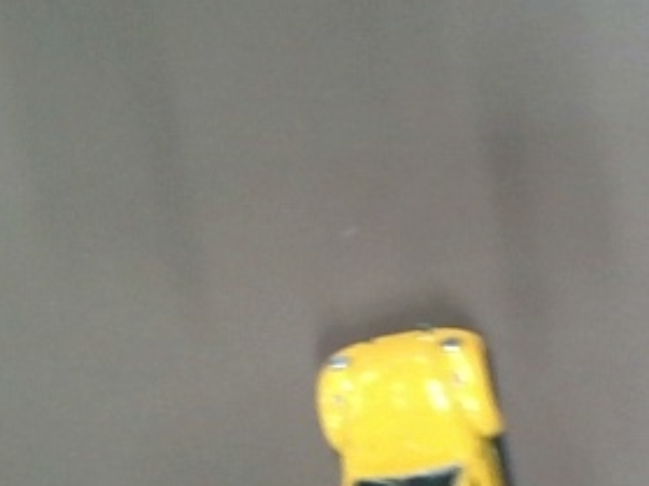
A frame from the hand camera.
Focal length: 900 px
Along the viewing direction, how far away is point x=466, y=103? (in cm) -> Around 24.5 centimetres.
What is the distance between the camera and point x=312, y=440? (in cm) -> About 26.2 centimetres.
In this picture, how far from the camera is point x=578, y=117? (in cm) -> About 23.7 centimetres.
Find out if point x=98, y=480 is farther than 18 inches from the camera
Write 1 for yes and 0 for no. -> 0
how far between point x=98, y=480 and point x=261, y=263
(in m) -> It comes to 0.084 metres.
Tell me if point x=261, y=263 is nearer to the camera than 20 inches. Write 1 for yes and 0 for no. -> 1
